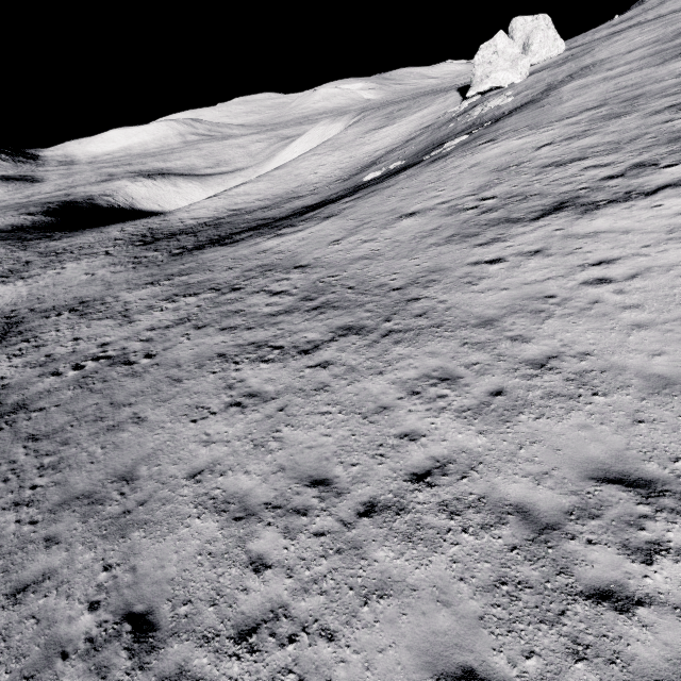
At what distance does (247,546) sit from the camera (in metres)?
7.02

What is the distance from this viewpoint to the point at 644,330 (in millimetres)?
8133

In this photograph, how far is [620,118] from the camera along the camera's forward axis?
58.7 ft

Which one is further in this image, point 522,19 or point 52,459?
point 522,19

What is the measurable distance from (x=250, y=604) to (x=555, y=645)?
4.84m

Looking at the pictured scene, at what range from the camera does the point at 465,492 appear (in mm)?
6617

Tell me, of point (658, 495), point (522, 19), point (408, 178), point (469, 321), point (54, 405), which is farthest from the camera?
point (522, 19)

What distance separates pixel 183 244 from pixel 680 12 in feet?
236

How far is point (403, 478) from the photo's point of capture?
23.7ft

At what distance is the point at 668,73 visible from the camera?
68.0 ft

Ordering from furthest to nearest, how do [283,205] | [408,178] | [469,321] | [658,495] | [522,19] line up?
[522,19] > [283,205] > [408,178] > [469,321] > [658,495]

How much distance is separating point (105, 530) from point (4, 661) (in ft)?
7.97

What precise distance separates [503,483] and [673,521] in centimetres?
239

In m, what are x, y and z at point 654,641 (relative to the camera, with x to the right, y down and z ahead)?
(4.09, 3.91, 4.43)

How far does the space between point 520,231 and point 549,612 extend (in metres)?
12.5

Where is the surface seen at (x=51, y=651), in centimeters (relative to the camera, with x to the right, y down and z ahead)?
(-542, 583, 638)

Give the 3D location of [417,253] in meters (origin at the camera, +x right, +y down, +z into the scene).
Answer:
(3.40, -3.82, 15.02)

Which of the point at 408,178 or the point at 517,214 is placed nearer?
the point at 517,214

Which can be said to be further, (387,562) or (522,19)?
(522,19)

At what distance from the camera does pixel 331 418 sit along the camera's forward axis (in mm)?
9141

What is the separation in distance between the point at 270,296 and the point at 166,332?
550 cm

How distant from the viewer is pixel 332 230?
21.9 m

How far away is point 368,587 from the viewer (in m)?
5.82
